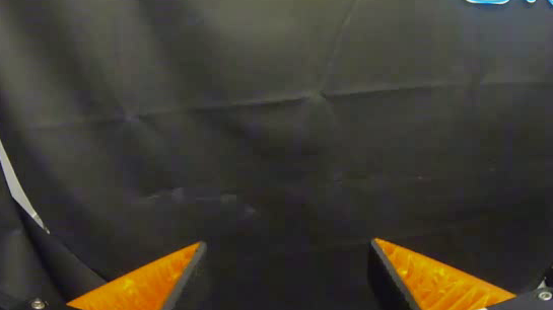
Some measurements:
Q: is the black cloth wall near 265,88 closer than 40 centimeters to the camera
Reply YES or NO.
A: NO
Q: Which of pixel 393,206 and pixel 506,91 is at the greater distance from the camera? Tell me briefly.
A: Pixel 393,206 is the more distant one.
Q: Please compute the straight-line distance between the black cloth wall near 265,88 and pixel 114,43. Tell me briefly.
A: Roughly 27.5 centimeters in a straight line.
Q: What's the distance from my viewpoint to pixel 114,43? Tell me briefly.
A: That's 46.9 centimeters.
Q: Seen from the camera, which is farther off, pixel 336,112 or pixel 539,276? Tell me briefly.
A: Pixel 539,276, I'd say.
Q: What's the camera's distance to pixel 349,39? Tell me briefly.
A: Depth: 53.0 centimeters.
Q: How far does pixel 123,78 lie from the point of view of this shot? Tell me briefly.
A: 50.0 centimeters, roughly.
